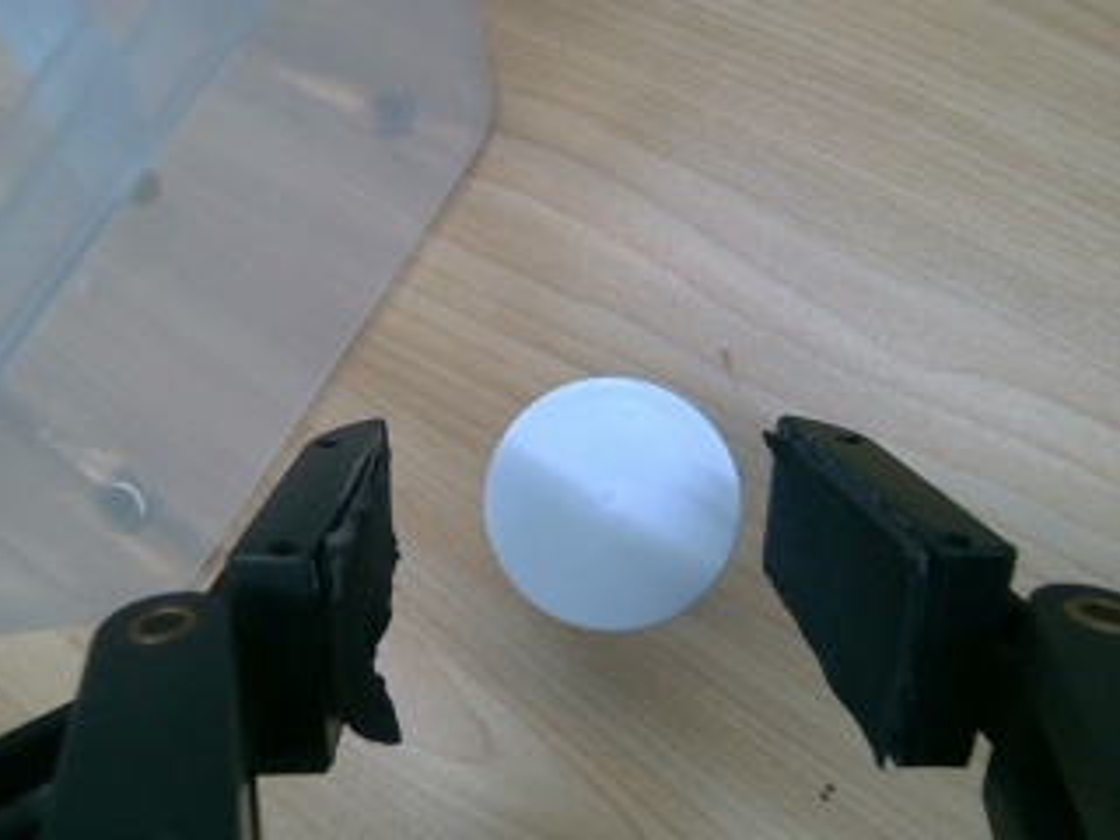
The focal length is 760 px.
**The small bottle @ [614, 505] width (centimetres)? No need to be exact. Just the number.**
4

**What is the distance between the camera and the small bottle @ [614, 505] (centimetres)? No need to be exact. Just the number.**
12

